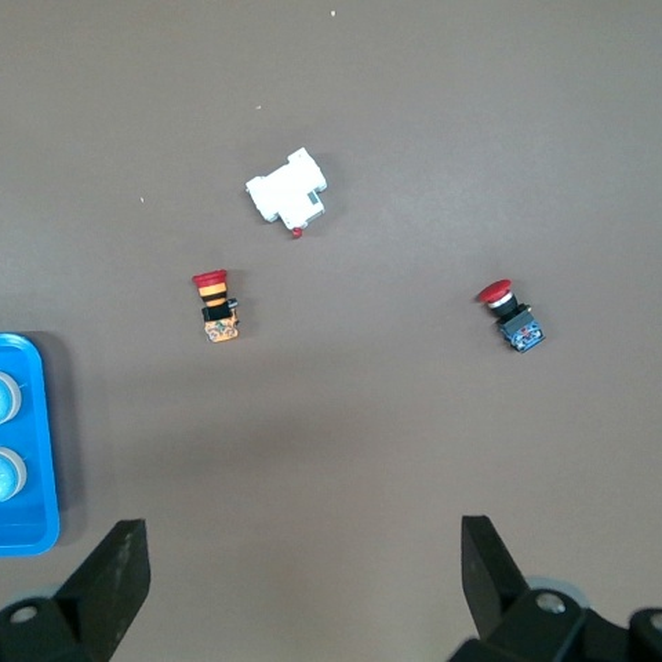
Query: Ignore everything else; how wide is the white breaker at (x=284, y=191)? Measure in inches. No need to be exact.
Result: 3
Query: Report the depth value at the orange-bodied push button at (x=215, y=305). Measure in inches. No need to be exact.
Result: 23
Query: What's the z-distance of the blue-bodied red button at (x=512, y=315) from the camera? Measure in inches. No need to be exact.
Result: 23
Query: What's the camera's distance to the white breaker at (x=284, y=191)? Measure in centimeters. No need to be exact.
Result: 56
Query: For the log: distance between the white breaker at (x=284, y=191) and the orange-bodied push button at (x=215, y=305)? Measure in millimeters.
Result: 145
